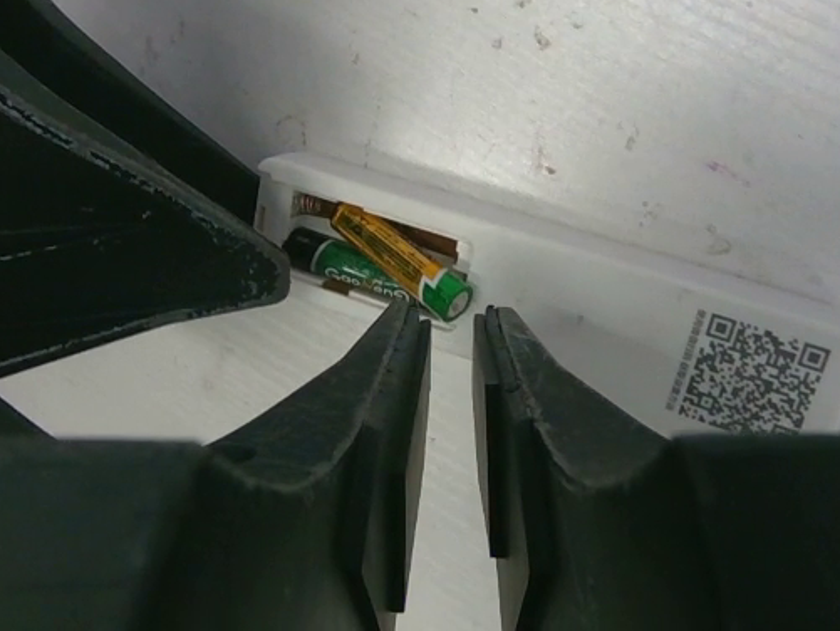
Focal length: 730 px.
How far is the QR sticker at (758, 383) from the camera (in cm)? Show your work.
Actual size ≈ 2.8 cm
Endpoints: (683, 359), (811, 400)
Size in the image = sqrt((811 - 683)^2 + (400 - 359)^2) = 134 px
Distance = focal length * actual size / size in the image = 730 * 2.8 / 134 = 15.3 cm
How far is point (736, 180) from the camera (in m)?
0.171
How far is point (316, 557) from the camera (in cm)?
5.3
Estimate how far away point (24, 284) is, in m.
0.143
